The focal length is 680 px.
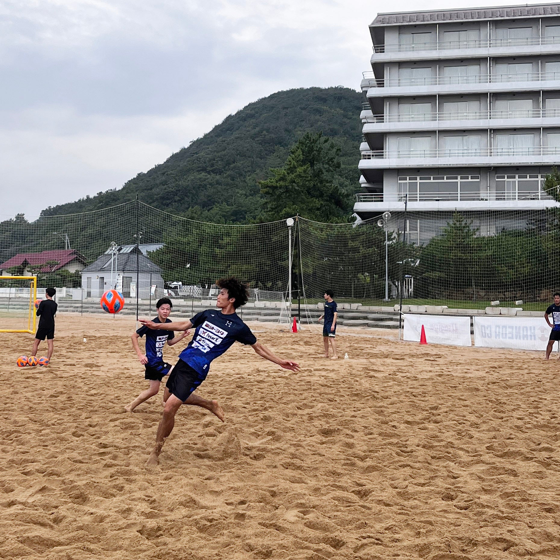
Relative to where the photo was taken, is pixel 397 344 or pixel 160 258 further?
pixel 160 258

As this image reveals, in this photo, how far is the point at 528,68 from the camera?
47.2 m

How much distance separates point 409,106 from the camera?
47.8 metres

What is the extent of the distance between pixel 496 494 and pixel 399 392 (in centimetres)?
479

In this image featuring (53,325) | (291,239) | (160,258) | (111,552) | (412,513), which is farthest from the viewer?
(160,258)

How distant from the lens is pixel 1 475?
514cm

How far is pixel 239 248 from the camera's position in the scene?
111ft

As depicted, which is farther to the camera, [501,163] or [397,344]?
[501,163]

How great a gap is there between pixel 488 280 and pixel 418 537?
2192 centimetres

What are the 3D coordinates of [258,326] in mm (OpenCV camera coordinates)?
(-807, 1710, 25070)

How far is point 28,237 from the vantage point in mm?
30500

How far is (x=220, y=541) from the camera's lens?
13.0ft

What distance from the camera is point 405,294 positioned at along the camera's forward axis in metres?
27.8

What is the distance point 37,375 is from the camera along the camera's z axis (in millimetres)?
10772

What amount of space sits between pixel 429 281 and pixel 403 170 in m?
22.2

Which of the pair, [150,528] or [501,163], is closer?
[150,528]

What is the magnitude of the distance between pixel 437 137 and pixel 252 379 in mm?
39538

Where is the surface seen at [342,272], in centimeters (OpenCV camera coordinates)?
(269, -36, 3001)

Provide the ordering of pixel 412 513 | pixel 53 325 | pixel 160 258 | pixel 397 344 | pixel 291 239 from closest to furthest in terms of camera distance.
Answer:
pixel 412 513
pixel 53 325
pixel 397 344
pixel 291 239
pixel 160 258

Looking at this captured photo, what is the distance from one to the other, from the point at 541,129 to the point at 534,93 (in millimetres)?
2725

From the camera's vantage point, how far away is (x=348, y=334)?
2199 cm

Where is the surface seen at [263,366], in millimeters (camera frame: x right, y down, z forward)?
(-314, 1601, 12693)

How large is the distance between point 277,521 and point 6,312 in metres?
27.6
